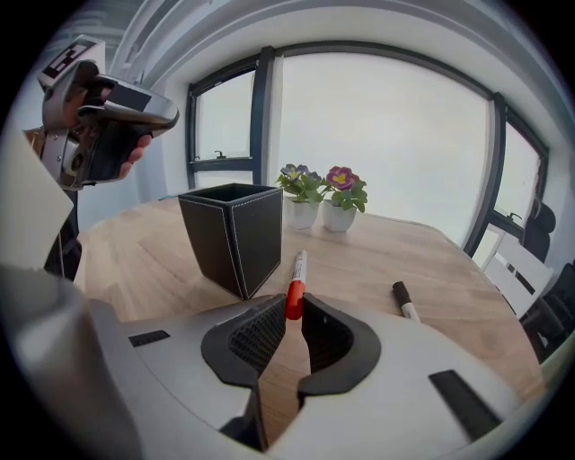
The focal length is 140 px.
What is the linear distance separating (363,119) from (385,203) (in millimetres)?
536

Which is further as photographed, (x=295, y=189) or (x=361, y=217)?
(x=361, y=217)

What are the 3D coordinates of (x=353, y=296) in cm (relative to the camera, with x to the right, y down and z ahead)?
(7.8, 9.1, 15.9)

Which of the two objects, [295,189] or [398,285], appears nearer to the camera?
[398,285]

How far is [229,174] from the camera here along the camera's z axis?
3.473ft

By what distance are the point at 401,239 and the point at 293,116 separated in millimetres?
942

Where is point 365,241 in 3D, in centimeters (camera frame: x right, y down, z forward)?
(16.6, 3.1, 29.4)

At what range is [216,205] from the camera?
0.097 meters

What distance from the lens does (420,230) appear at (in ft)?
1.259

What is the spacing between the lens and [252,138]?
0.803 metres

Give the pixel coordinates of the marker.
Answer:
(297, 267)

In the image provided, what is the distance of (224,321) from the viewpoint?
61 millimetres

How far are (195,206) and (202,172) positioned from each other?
1.448 metres

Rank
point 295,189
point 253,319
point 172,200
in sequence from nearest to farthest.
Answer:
point 253,319, point 295,189, point 172,200

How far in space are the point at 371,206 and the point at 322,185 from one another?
2.262ft

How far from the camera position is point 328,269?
0.207 metres

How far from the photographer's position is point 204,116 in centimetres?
92.7

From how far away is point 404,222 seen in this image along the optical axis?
1.469 feet
